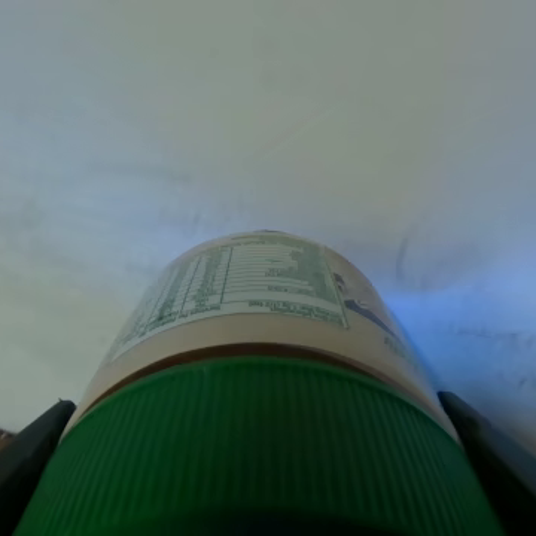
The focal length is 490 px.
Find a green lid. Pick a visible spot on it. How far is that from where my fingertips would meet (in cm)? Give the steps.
Where the fingertips would meet: at (247, 443), depth: about 9.5 cm
Green lid: at (234, 438), depth: about 5.7 cm
Ahead = object depth - fingertip depth = 5.7 - 9.5 = -3.8 cm
Right of the fingertips: about -0.1 cm
Down from the fingertips: about -1.5 cm
Distance = sqrt(ahead^2 + right^2 + down^2) = sqrt((-3.8)^2 + (-0.1)^2 + (-1.5)^2) = 4.1 cm
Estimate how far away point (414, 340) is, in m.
0.145
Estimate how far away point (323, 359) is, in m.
0.071
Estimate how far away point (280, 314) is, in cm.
7.8
